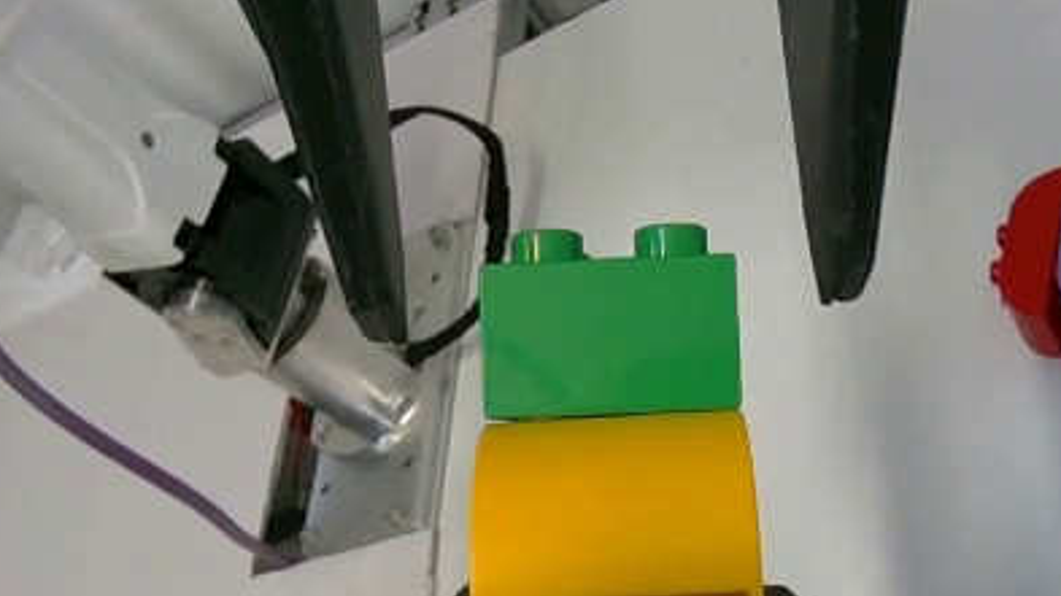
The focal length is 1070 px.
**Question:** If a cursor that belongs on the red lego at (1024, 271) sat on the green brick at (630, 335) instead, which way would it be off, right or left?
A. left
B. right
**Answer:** A

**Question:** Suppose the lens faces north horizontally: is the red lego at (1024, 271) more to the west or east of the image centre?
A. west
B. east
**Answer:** B

